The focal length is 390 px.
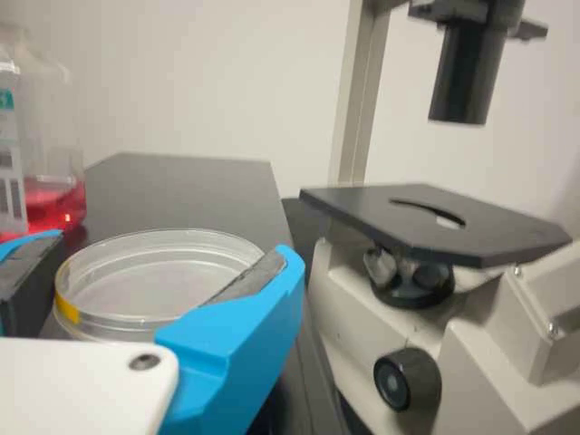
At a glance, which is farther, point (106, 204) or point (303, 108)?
point (303, 108)

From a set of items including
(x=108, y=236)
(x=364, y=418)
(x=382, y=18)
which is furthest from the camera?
(x=382, y=18)

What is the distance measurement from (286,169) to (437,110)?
0.725 m

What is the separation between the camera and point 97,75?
0.931 meters

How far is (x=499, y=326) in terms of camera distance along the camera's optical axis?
28.3 cm

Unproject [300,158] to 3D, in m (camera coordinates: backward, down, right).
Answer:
(-1.037, -0.153, 0.026)

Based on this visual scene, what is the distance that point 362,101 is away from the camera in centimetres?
44.5

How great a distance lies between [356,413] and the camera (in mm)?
363

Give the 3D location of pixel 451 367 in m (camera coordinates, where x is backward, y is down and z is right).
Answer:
(-0.290, 0.110, 0.117)

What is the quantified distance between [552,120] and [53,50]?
3.970 ft

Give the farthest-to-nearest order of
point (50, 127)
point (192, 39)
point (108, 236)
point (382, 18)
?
point (192, 39) > point (382, 18) > point (108, 236) > point (50, 127)

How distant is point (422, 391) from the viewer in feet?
0.952

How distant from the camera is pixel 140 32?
2.992 ft

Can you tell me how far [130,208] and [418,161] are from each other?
83.4 centimetres

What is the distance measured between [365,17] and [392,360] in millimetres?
335

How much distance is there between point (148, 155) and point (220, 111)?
1.230ft

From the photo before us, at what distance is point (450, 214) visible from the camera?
0.366m

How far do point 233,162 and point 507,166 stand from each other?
2.605 ft

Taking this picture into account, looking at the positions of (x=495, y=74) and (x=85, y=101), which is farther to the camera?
(x=85, y=101)

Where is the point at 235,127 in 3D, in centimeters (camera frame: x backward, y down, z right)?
(-99.8, -22.5, -14.0)

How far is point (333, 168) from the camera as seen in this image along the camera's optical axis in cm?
46.6

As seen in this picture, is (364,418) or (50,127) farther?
(364,418)

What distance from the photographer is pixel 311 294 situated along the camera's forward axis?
46.0 centimetres
